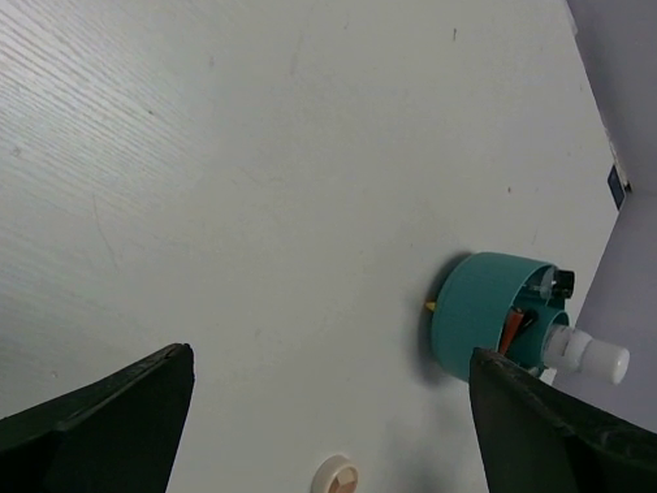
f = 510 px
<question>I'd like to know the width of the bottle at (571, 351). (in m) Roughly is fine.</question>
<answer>0.03</answer>
